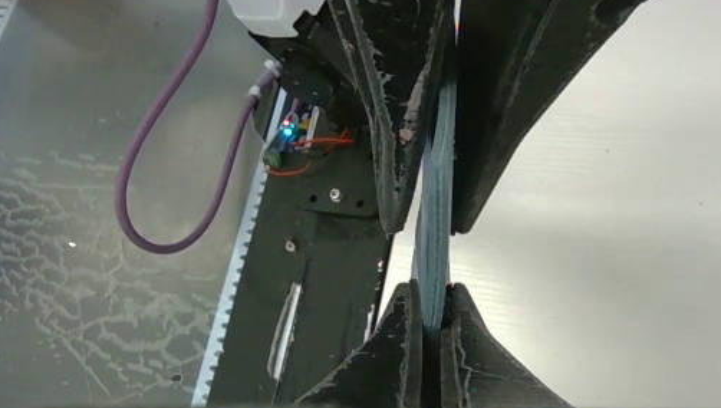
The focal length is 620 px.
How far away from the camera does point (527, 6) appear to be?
0.346 feet

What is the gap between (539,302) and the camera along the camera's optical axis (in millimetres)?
421

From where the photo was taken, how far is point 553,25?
0.105 metres

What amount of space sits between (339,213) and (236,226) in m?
0.092

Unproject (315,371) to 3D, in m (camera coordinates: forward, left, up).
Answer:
(0.457, 0.032, -0.122)

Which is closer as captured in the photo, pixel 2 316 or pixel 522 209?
pixel 522 209

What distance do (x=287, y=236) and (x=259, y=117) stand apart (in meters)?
0.117

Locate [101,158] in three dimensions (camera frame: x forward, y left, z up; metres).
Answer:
(0.595, 0.231, 0.040)

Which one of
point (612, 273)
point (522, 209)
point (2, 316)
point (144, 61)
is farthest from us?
point (144, 61)

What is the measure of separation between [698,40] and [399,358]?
0.460 meters

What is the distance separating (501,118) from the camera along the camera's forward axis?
0.410ft

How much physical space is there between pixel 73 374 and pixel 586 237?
1.362 ft

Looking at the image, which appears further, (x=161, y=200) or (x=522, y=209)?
(x=161, y=200)

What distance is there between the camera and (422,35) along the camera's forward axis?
10.7 centimetres

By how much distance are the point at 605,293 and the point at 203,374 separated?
0.997 ft

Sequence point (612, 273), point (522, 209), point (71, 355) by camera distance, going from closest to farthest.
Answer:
point (612, 273) < point (522, 209) < point (71, 355)

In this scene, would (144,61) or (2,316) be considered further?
(144,61)

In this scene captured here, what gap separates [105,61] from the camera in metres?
0.638

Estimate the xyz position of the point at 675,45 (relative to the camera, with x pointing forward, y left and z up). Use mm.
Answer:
(454, -243, 123)

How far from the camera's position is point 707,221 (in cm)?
40.1

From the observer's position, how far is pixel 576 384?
39.4cm

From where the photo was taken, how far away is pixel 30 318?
55.6 centimetres

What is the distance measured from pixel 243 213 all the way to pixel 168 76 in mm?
169
